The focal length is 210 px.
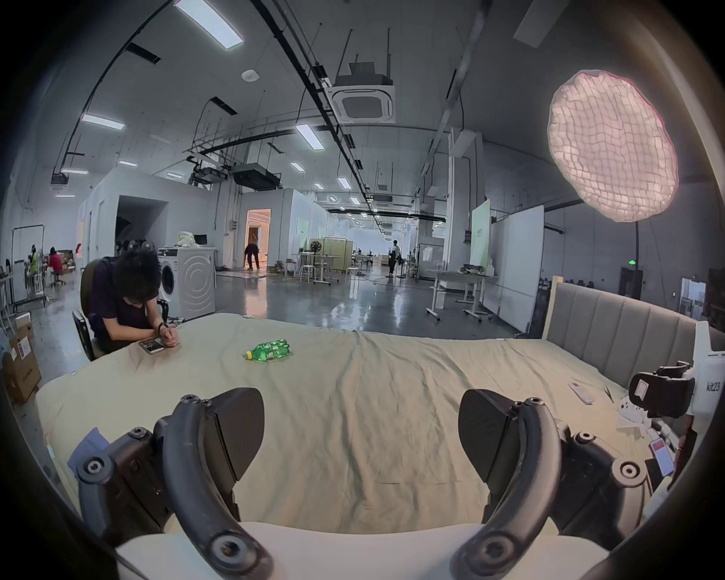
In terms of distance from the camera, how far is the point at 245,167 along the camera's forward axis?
5280 mm

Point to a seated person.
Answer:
(125,301)

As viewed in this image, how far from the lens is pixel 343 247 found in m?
6.878

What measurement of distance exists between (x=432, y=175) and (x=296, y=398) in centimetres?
765.6

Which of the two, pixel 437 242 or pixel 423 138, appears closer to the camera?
pixel 423 138

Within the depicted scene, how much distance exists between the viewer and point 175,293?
1807 mm

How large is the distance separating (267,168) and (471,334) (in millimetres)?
7709

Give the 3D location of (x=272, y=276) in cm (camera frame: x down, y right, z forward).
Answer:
(-45.0, -276.0, 620.5)

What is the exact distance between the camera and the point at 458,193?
211.99 inches

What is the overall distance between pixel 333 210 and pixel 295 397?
7474 millimetres

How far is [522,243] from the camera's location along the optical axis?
2.594m

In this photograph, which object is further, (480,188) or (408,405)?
(480,188)

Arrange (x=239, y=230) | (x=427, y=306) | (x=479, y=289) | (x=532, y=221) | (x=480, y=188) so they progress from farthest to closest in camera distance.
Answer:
1. (x=239, y=230)
2. (x=480, y=188)
3. (x=427, y=306)
4. (x=479, y=289)
5. (x=532, y=221)

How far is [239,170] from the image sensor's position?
5.265 meters

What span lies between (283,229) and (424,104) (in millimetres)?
5719

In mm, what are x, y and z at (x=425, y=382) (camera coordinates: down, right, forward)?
(291, 199, 628)

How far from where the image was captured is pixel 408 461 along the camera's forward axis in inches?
12.80

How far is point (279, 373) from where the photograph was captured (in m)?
0.608
